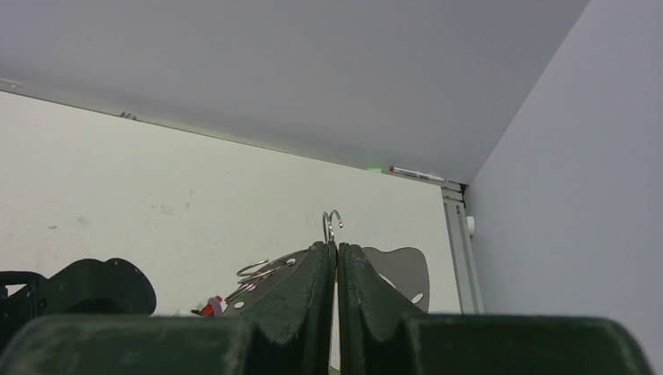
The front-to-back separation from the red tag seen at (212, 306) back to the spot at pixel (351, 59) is 17 cm.
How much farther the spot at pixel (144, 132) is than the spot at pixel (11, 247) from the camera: 22 cm.
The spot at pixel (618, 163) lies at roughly 47 cm from the camera.
